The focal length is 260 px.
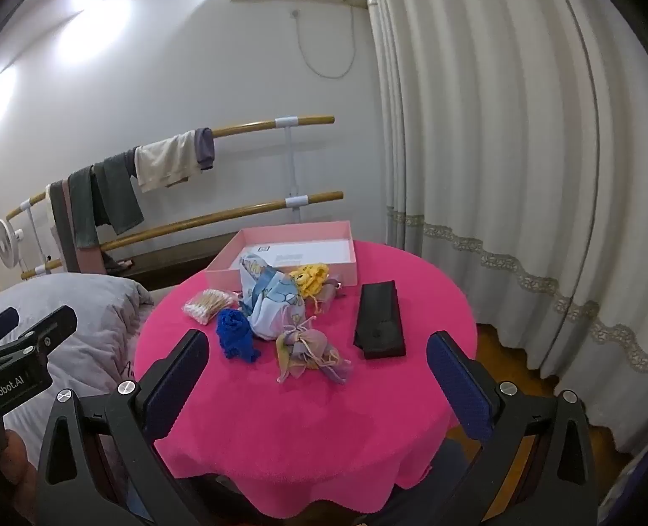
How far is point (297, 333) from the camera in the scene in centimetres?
29.1

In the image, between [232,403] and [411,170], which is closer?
[232,403]

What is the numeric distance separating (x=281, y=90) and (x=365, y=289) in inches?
64.10

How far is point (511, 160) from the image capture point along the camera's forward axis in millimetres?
849

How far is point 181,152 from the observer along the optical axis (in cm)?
114.1

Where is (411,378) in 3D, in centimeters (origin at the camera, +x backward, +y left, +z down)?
(-27.1, -10.3, 13.6)

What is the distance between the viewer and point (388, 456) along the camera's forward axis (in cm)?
19.0

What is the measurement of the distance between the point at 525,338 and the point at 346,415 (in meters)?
1.24

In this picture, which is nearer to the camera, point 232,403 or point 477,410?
point 477,410

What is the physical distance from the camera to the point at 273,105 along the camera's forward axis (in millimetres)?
1483

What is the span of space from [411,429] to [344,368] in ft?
0.35

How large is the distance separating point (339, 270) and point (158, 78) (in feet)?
5.70

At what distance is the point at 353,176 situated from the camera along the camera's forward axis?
1912 mm

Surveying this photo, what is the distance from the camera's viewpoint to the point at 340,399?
25.9cm

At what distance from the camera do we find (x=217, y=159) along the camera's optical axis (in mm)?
1524

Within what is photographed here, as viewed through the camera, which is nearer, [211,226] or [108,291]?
[108,291]

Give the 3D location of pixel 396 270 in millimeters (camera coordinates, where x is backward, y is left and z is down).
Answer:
(-506, -144, 15)

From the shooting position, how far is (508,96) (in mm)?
722

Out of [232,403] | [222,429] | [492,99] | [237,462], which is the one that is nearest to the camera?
[237,462]

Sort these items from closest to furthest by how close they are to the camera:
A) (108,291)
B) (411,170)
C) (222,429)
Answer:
(222,429) < (108,291) < (411,170)

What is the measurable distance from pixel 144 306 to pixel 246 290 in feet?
2.16

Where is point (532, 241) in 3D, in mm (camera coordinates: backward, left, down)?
(-836, -884, -87)

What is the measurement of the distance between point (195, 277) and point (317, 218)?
4.855 ft
